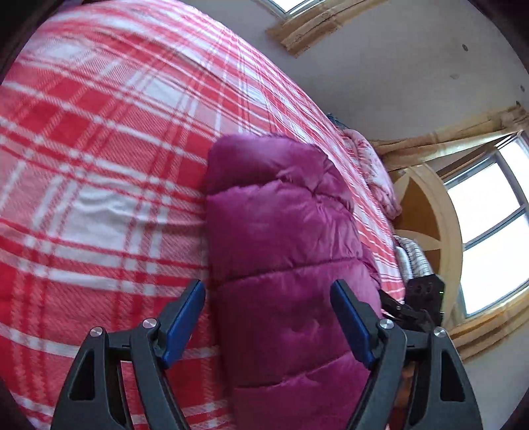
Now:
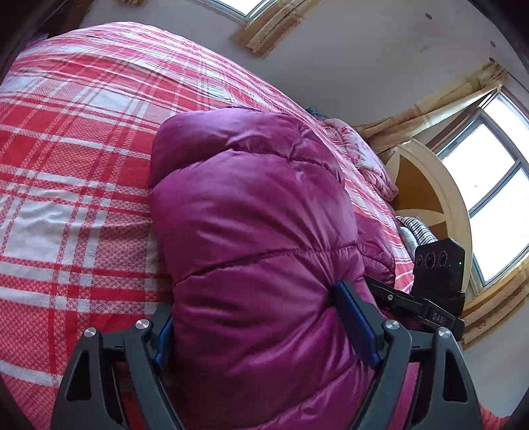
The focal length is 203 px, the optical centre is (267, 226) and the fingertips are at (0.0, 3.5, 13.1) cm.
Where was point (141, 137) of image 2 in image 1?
[193, 139]
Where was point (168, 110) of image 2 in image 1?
[214, 111]
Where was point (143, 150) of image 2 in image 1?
[197, 153]
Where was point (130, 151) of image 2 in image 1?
[184, 152]
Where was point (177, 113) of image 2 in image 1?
[223, 118]
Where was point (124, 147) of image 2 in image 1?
[179, 147]
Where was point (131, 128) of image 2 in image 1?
[184, 127]
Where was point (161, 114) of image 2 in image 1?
[209, 116]
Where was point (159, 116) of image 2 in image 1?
[207, 118]
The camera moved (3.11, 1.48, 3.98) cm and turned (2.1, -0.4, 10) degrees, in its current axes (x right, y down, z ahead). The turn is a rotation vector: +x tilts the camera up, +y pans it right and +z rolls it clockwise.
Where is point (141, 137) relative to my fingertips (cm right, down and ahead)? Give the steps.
Same point in image 1: (193, 139)
Lens distortion: too large to triangulate
Depth ≈ 15.4 cm
Right of the camera ≈ -12.2 cm
Down from the camera ≈ -8.5 cm
From the fingertips = (right, down, depth) − fingertips = (-12.2, -8.5, 15.4) − (0.0, 3.5, 13.1) = (-12.2, -12.0, 2.3) cm
Between the fingers? no
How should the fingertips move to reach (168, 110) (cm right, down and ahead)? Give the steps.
Same point in image 1: (214, 111)
Lens distortion: too large to triangulate
Depth ≈ 20.5 cm
Right of the camera ≈ -12.6 cm
Down from the camera ≈ -14.7 cm
From the fingertips = (right, down, depth) − fingertips = (-12.6, -14.7, 20.5) − (0.0, 3.5, 13.1) = (-12.6, -18.2, 7.4) cm
Between the fingers? no
